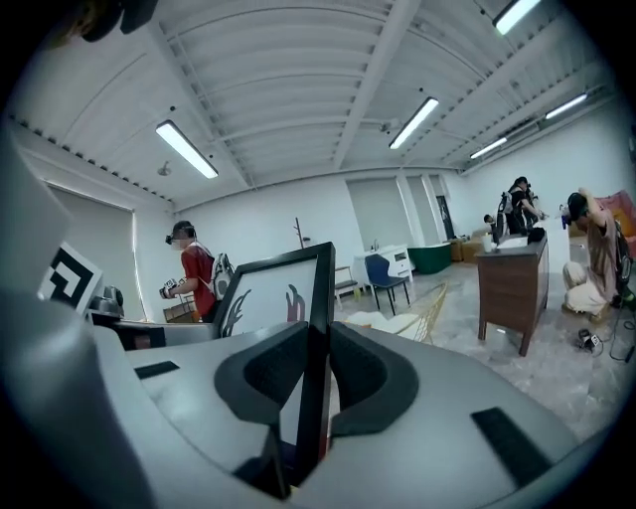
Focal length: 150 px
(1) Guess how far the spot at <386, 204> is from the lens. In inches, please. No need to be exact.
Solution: 134
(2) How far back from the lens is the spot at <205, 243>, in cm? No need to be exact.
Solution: 276
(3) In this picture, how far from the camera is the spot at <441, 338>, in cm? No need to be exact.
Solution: 104
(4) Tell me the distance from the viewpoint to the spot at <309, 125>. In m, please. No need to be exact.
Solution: 1.87
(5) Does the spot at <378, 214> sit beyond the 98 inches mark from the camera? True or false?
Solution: true
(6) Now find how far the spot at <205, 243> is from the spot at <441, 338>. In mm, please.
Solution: 4104
